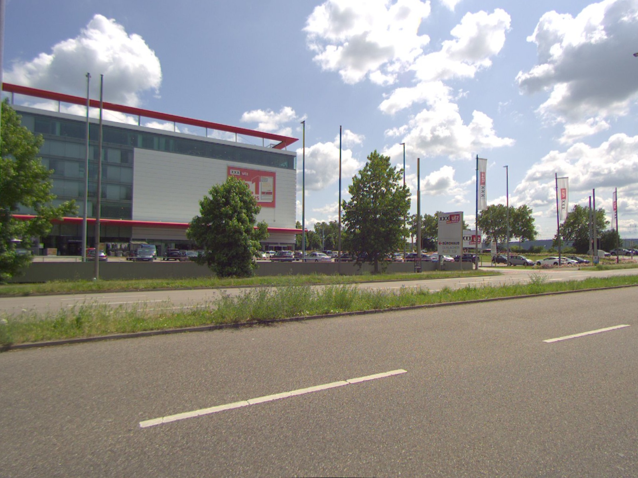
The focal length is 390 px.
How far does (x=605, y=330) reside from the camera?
22.8 feet

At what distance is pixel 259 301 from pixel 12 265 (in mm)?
21228

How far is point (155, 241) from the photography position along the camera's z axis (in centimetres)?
7966

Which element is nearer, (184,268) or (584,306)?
(584,306)

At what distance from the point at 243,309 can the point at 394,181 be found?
27686 millimetres

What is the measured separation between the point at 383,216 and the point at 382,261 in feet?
16.4

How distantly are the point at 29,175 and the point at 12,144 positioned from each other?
3026 millimetres

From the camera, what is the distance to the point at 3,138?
2080cm

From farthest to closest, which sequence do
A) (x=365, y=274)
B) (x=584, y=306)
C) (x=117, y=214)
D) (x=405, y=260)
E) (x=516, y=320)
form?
1. (x=117, y=214)
2. (x=405, y=260)
3. (x=365, y=274)
4. (x=584, y=306)
5. (x=516, y=320)

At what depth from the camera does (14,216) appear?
2287cm

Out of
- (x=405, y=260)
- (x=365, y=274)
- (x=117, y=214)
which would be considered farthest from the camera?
(x=117, y=214)

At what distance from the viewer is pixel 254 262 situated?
27.6 meters

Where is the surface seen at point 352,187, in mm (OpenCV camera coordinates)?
(2838, -4105, 32712)

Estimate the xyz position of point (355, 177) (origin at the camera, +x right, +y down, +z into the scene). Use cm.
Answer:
(314, -501, 3341)

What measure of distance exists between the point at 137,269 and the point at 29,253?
23.3ft

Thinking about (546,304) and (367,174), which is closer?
(546,304)

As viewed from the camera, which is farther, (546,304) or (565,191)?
(565,191)

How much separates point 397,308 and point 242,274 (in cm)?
1476

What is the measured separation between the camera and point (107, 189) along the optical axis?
249 feet

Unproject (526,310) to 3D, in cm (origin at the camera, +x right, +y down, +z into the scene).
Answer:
(479, 158, 884)

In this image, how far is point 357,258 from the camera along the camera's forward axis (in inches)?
1332

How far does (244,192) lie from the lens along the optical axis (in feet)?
90.3

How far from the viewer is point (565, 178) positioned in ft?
155
